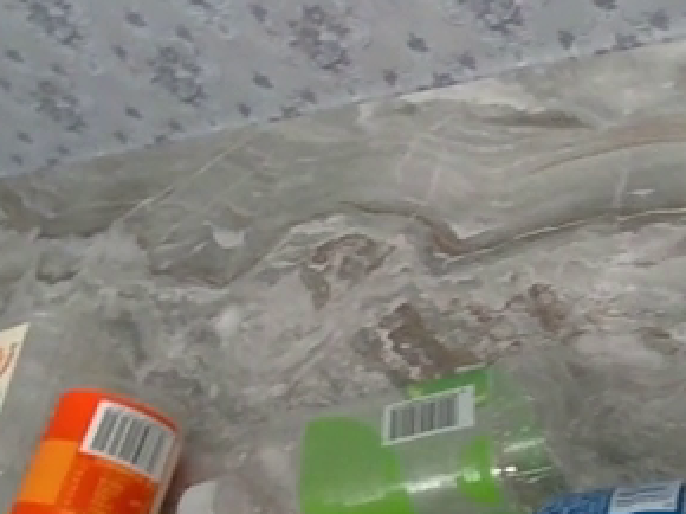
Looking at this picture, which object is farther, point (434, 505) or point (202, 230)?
point (202, 230)

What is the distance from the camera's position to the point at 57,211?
2.230 feet

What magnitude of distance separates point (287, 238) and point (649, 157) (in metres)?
0.201

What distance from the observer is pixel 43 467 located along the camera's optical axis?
0.389m

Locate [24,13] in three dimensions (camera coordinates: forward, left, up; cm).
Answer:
(65.1, 20.7, 15.8)

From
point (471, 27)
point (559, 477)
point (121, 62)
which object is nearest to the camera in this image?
point (559, 477)

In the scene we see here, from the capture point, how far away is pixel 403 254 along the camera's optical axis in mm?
465

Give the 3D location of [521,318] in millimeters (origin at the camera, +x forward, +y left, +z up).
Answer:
(398, -78, -27)

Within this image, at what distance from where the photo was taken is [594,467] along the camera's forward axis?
329mm

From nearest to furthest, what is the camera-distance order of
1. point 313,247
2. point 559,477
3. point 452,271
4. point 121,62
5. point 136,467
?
point 559,477
point 136,467
point 452,271
point 313,247
point 121,62

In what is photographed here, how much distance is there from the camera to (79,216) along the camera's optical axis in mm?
659

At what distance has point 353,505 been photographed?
30.4cm

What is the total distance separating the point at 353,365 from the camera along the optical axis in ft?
1.410

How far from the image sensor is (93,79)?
0.677 metres

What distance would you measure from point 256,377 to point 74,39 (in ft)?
1.024

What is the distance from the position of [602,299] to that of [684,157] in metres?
0.085

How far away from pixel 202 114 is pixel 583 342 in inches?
14.99

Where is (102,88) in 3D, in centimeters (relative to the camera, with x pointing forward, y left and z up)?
(68.3, 16.6, 11.5)

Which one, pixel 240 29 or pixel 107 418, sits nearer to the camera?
pixel 107 418

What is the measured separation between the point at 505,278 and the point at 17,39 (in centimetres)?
41.6

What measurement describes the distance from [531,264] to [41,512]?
23.3cm

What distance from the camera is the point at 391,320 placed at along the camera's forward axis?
437mm

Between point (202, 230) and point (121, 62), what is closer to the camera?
point (202, 230)
